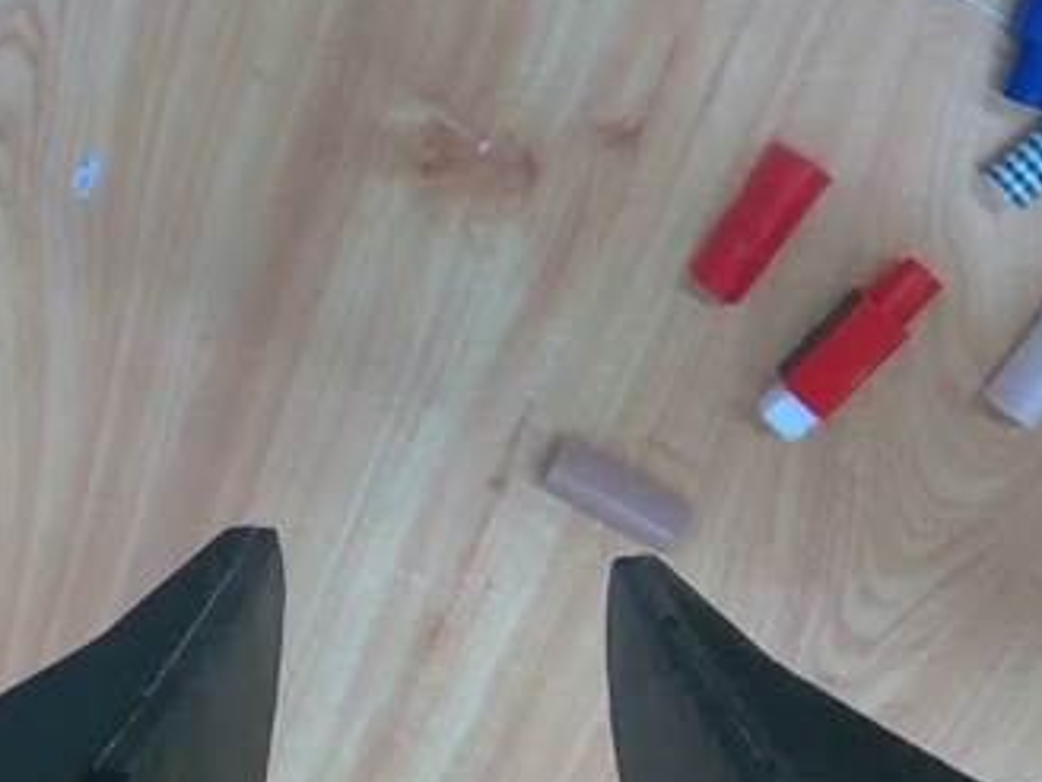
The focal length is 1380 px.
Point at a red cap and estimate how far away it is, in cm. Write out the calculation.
Position in the image: (789, 182)
Edge pixels: (706, 287), (804, 157)
Size in pixels = sqrt((804 - 706)^2 + (287 - 157)^2) = 163 px
Physical size: about 3.0 cm
Distance from the camera = focal length * physical size / size in pixels = 1380 * 3.0 / 163 = 25.4 cm
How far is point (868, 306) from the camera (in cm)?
25.6
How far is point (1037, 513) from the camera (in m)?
0.273
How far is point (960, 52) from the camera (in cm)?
25.2
